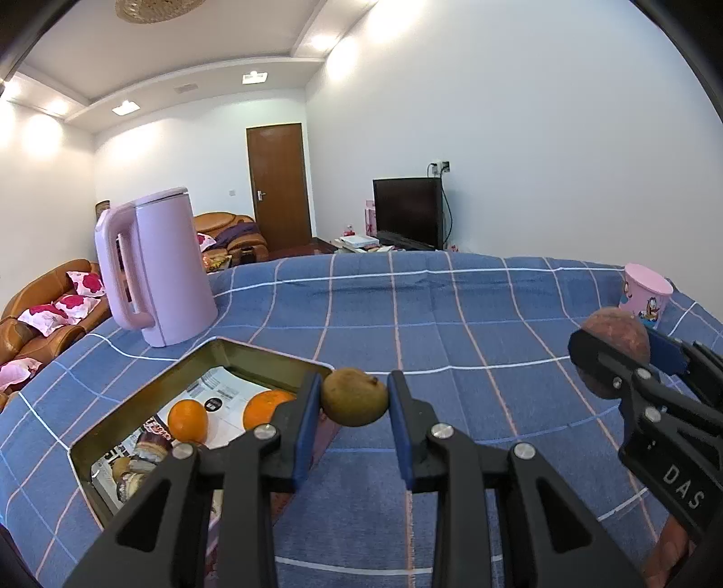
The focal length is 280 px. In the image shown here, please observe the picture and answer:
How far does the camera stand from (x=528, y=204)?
3.481 ft

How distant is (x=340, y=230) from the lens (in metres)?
3.37

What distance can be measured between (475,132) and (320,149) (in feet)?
9.00

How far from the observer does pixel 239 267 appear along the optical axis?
1.467 ft

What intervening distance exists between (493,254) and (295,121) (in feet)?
12.48

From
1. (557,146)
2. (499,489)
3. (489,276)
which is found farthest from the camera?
(557,146)

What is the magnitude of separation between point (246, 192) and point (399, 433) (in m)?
4.31

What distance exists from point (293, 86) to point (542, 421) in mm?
4830

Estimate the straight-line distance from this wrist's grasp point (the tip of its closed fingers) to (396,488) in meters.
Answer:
0.09

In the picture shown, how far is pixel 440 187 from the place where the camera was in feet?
4.70

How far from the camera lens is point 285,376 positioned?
232 millimetres

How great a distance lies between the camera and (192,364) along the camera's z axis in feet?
0.76

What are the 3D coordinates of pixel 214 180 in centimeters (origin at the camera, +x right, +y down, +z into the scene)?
(-204.2, -188.7, 337.6)

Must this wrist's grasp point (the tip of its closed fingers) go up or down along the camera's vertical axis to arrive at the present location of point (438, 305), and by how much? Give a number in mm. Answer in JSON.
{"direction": "up", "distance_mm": 39}

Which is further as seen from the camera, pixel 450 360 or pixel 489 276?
pixel 489 276

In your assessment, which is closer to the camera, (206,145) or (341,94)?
(341,94)

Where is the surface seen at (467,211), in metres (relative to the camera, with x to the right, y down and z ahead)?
(0.669, -0.572, 1.449)

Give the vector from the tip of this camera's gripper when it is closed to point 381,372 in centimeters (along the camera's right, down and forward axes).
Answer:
(2.7, 2.6, 12.9)

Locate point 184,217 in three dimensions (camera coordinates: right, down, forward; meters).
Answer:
(-0.234, -0.127, 0.316)

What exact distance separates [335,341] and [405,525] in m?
0.22

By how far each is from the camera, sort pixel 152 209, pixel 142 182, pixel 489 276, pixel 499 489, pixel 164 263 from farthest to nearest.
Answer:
pixel 142 182
pixel 489 276
pixel 164 263
pixel 152 209
pixel 499 489

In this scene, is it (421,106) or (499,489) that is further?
(421,106)

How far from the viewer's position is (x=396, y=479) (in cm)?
15.6

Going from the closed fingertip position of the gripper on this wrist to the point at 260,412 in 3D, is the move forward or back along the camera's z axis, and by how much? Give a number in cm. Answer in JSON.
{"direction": "forward", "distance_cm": 4.6}

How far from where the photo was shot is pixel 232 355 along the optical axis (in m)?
0.26

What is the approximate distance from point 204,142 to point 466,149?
3.70 m

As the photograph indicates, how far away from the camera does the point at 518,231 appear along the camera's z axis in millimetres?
1161
